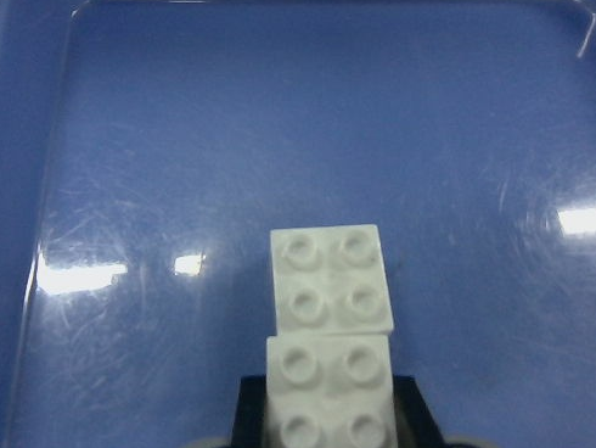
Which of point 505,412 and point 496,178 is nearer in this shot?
point 505,412

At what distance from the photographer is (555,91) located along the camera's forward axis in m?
0.220

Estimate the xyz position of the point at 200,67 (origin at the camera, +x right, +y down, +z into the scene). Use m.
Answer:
(-0.038, -0.060, 0.215)

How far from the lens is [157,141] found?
0.199m

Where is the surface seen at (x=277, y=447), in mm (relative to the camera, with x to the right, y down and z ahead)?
(-5, 54, 140)

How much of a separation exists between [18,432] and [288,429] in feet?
0.251

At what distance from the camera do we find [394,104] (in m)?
0.213

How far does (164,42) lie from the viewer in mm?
219

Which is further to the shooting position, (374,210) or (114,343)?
(374,210)

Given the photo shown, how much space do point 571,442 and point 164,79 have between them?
0.180 m

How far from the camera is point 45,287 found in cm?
17.4

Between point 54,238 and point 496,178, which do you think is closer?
point 54,238

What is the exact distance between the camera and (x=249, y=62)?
217 mm

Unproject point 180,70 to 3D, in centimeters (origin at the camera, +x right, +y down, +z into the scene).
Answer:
(-4.5, -5.9, 21.3)

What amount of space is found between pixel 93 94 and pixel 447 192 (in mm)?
133

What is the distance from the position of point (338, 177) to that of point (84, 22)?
120 millimetres

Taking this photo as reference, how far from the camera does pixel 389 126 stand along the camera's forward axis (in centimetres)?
20.8

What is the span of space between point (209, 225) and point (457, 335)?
0.086 metres

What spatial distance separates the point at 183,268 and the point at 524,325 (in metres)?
0.109

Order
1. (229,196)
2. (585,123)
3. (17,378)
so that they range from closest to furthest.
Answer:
(17,378)
(229,196)
(585,123)

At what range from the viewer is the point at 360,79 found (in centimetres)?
21.7

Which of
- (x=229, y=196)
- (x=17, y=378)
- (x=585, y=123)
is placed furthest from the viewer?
(x=585, y=123)

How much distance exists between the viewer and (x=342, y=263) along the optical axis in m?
0.162
